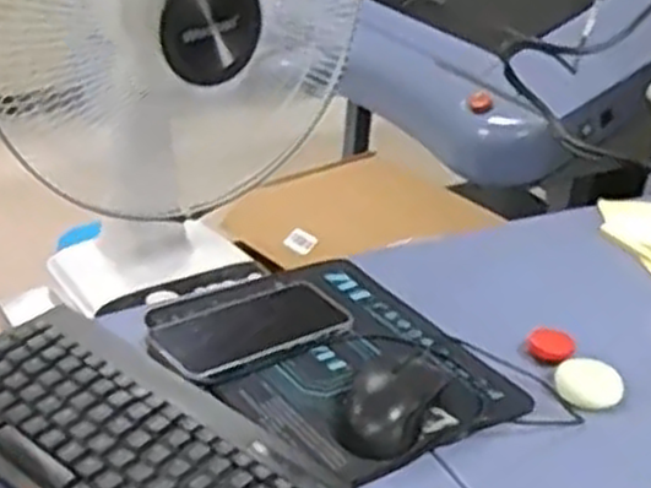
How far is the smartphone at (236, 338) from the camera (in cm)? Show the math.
Edges: (157, 358), (324, 294)
Real size across the view ≈ 14.4 cm
Size in pixels = √((324 − 157)² + (358 − 294)²) = 179 px
Focal length ≈ 940 px
Depth = focal length × real size ÷ size in pixels = 940 × 14.4 ÷ 179 = 75.6 cm
